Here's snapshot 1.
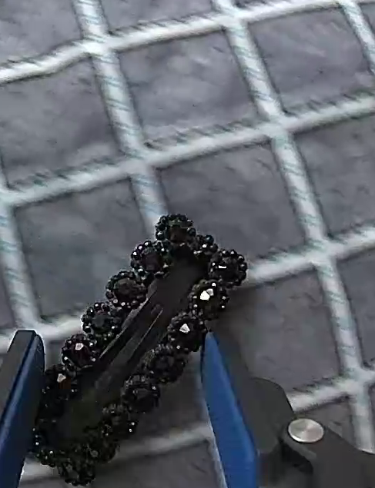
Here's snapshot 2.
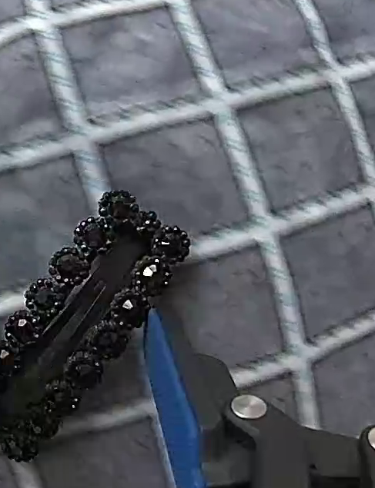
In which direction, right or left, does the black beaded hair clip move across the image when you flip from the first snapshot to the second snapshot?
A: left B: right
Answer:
A
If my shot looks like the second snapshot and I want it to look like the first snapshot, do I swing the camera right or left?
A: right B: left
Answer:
B
